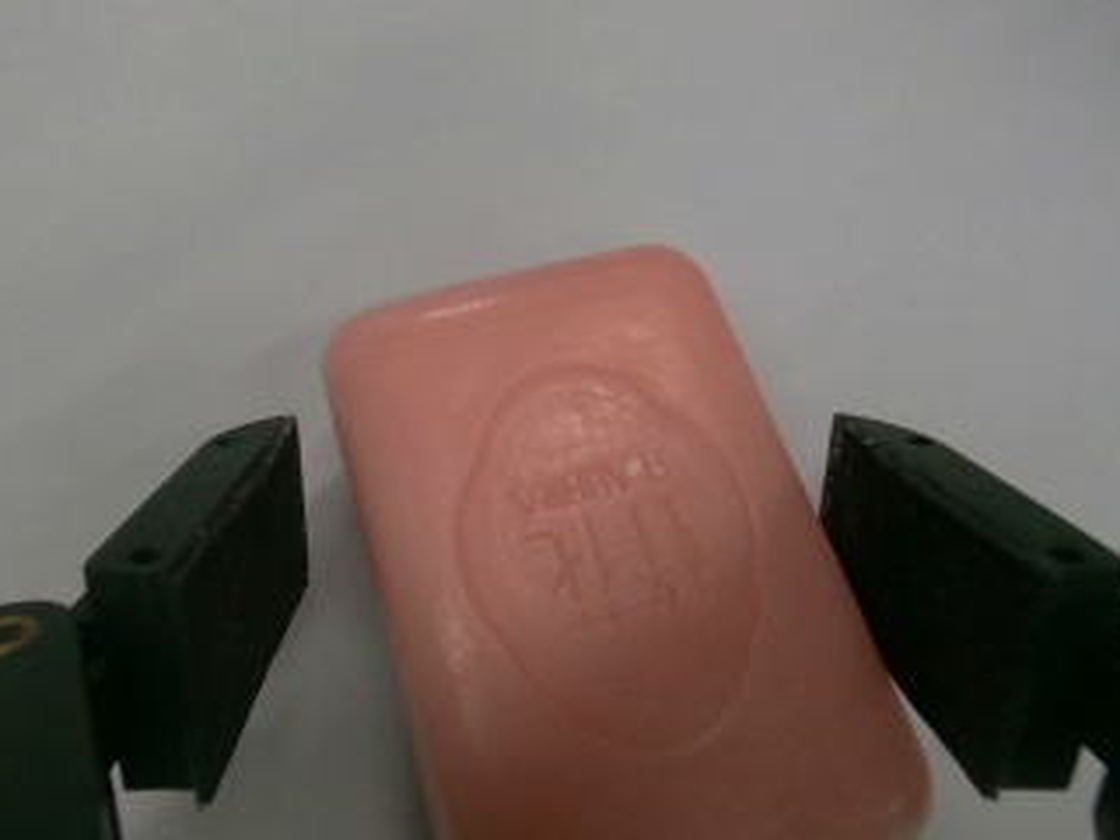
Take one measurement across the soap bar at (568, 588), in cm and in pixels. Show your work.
True size: about 5.1 cm
Endpoints: (389, 632), (818, 528)
Size in the image = sqrt((818 - 389)^2 + (632 - 528)^2) = 441 px
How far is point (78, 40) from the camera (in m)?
0.146
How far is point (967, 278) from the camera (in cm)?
13.1
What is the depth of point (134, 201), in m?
0.133
